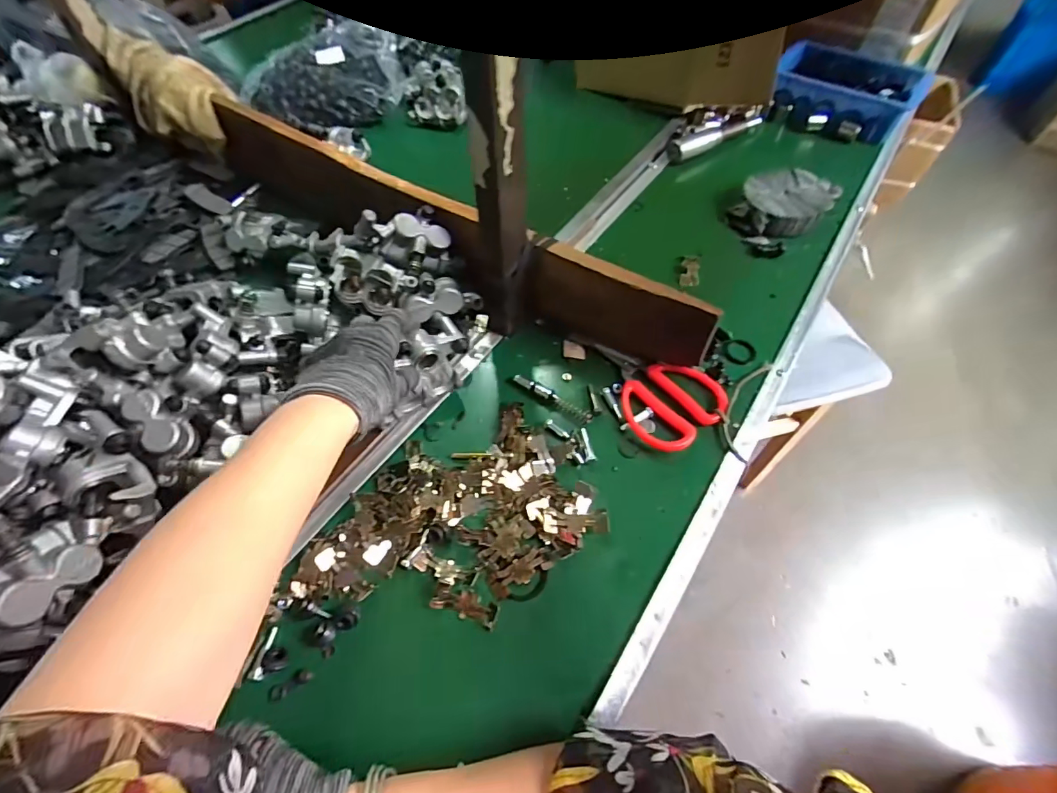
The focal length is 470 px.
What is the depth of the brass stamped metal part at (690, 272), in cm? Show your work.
Edges: (689, 256), (689, 287)
Actual size ≈ 3.7 cm
Size in pixels = 287 − 256 = 31 px
Depth = focal length × actual size ÷ size in pixels = 470 × 3.7 ÷ 31 = 56.1 cm
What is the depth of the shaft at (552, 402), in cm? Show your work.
Edges: (514, 375), (588, 422)
Actual size ≈ 8.6 cm
Size in pixels = √((588 − 514)² + (422 − 375)²) = 88 px
Depth = focal length × actual size ÷ size in pixels = 470 × 8.6 ÷ 88 = 45.9 cm
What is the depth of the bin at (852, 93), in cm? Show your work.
Edges: (778, 63), (924, 98)
Actual size ≈ 23.8 cm
Size in pixels = √((924 − 778)² + (98 − 63)²) = 150 px
Depth = focal length × actual size ÷ size in pixels = 470 × 23.8 ÷ 150 = 74.6 cm
